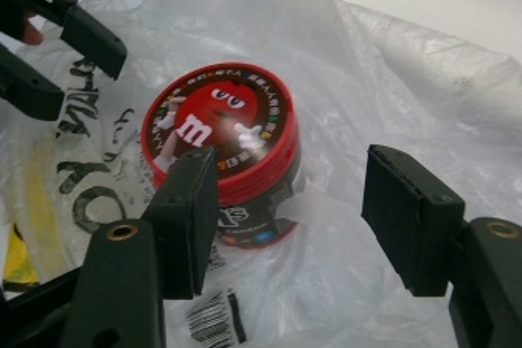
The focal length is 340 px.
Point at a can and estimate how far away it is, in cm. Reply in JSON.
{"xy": [224, 109], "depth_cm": 13.5}
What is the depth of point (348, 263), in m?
0.17
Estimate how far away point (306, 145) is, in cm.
20.7
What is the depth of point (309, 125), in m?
0.21
